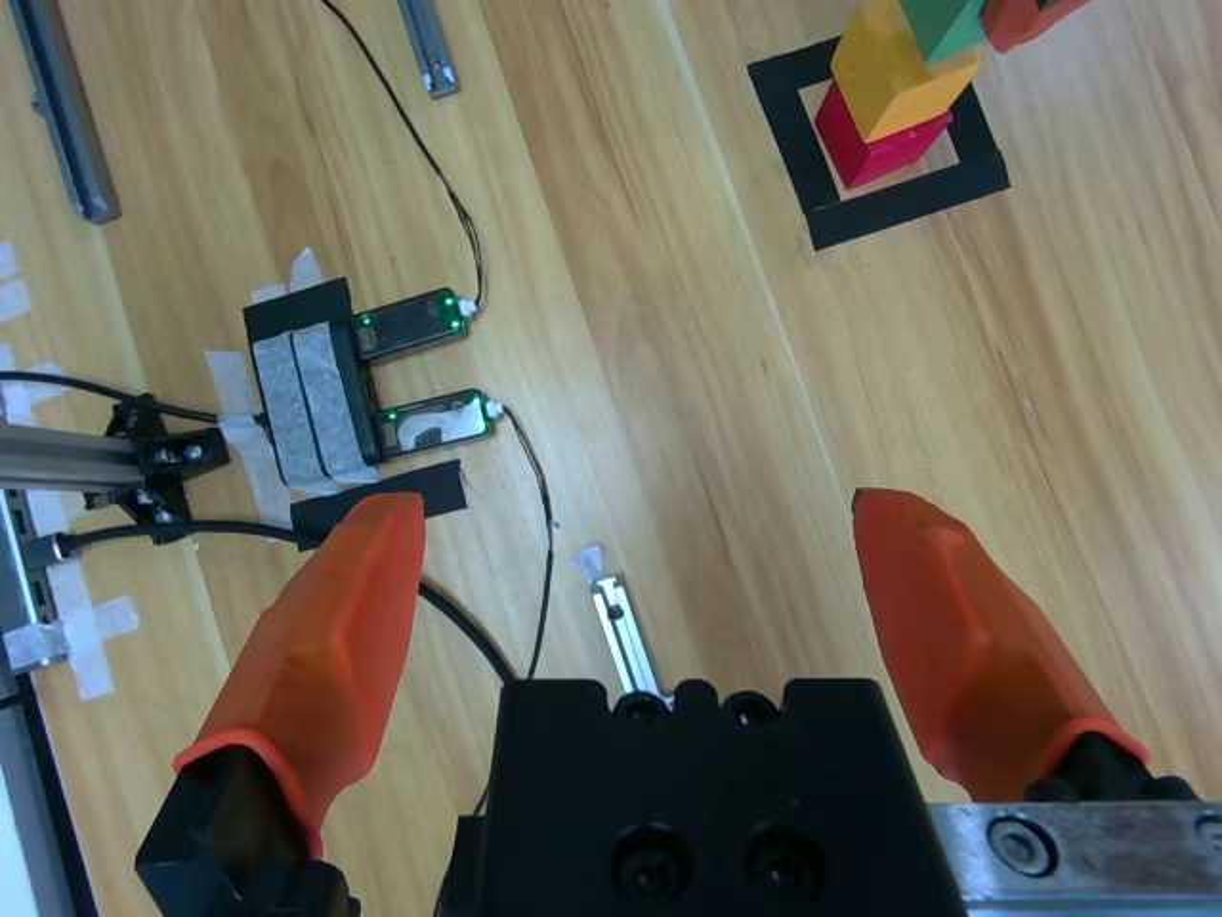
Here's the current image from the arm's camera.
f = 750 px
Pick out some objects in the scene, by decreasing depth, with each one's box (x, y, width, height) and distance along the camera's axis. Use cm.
1. metal rail: [10, 0, 110, 224], 37.9 cm
2. metal rail: [399, 0, 61, 99], 37.1 cm
3. black square frame: [748, 38, 262, 212], 37.0 cm
4. metal rail: [592, 575, 78, 128], 36.3 cm
5. red block: [815, 82, 138, 107], 35.2 cm
6. yellow block: [832, 0, 151, 141], 29.5 cm
7. metal rail: [0, 422, 143, 71], 28.5 cm

